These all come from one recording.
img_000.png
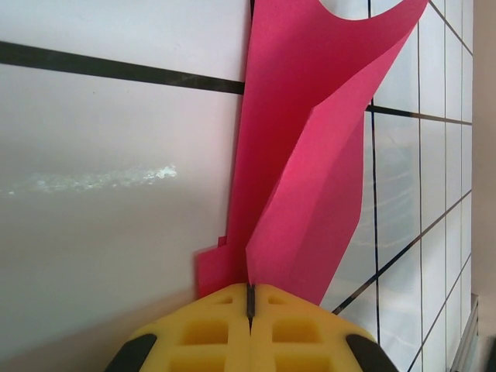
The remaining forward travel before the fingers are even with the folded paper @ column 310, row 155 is 2 inches.
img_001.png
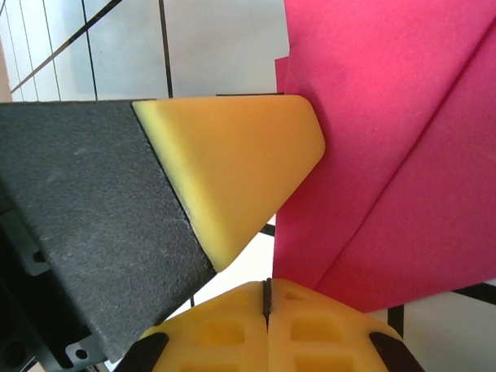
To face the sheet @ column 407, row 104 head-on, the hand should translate 1 inch right and 2 inches up.
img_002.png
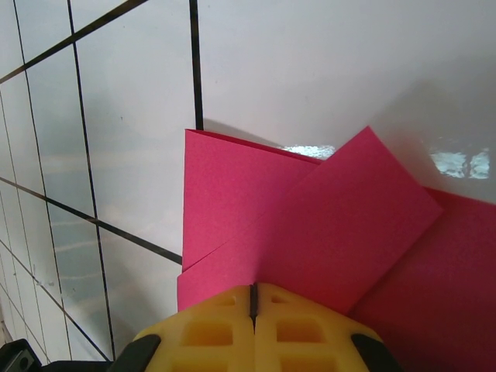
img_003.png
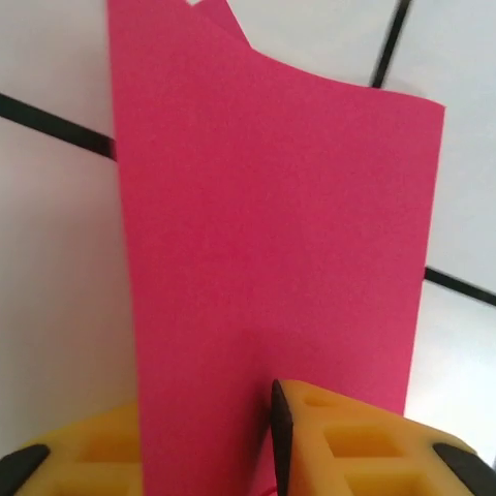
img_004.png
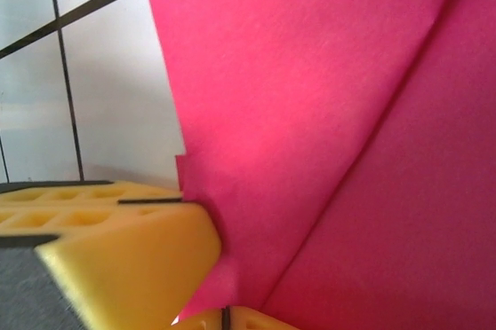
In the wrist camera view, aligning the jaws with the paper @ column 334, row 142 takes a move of 1 inch right and 2 inches up.
